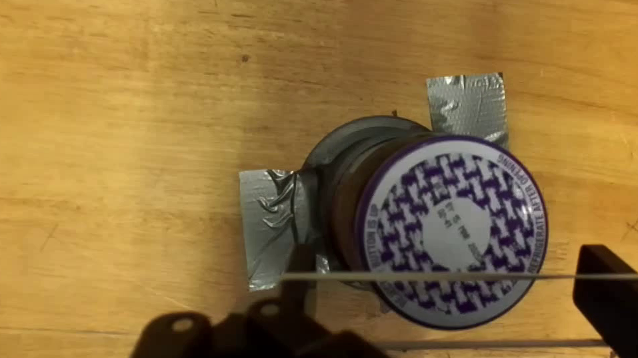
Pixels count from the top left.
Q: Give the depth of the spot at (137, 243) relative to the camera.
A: roughly 28.4 centimeters
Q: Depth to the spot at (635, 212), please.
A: roughly 30.2 centimeters
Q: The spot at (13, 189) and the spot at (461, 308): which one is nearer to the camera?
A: the spot at (461, 308)
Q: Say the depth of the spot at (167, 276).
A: roughly 28.6 centimeters
